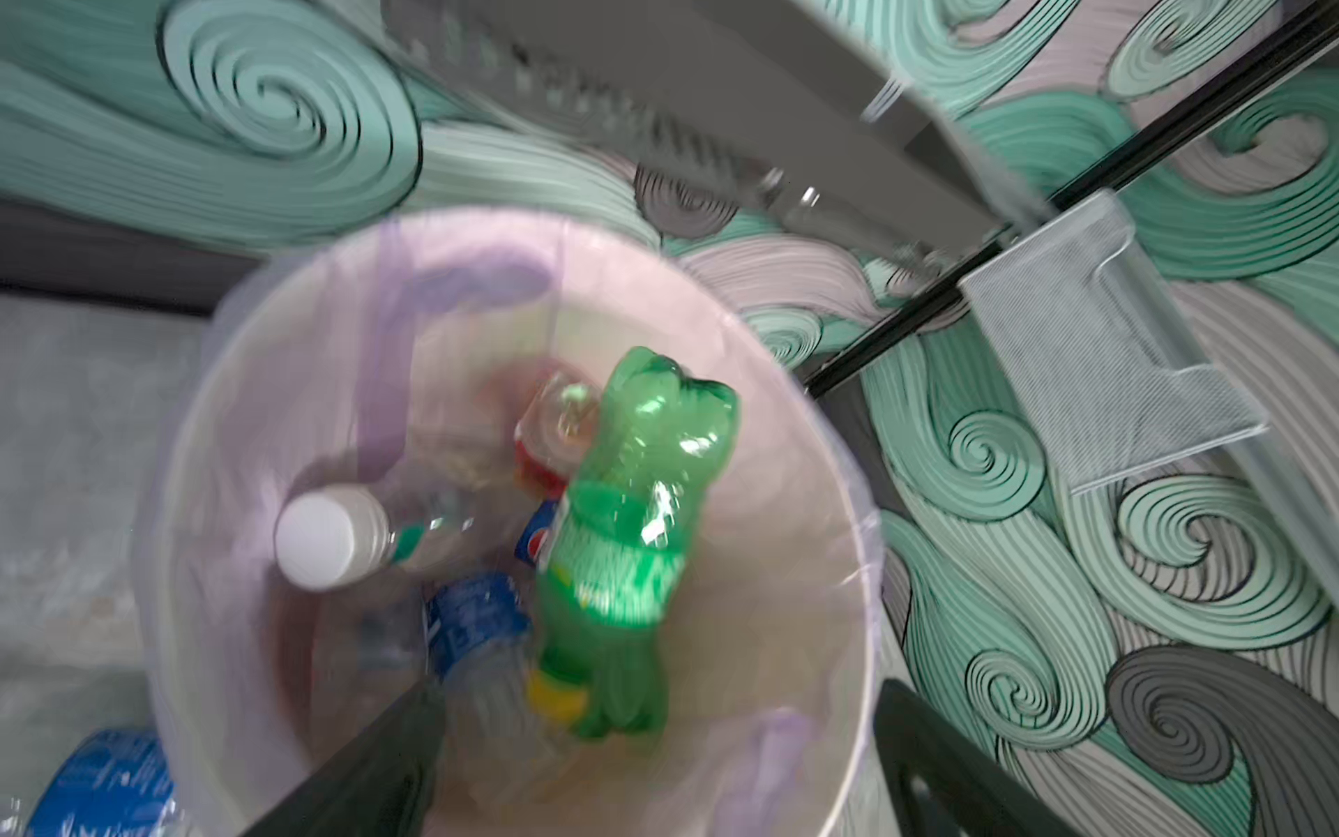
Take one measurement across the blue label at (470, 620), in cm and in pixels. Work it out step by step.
Real size ≈ 4.0 cm
Opposite edges: (450, 584), (483, 644)
Size in pixels = √((483 - 450)² + (644 - 584)²) = 68 px
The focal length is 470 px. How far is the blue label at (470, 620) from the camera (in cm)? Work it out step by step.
Depth = focal length × real size / size in pixels = 470 × 4.0 / 68 = 27.6 cm
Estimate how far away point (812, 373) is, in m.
0.863
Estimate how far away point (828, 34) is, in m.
0.323
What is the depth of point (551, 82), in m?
0.188
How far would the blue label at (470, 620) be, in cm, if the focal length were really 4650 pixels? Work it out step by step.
Depth = focal length × real size / size in pixels = 4650 × 4.0 / 68 = 273.5 cm
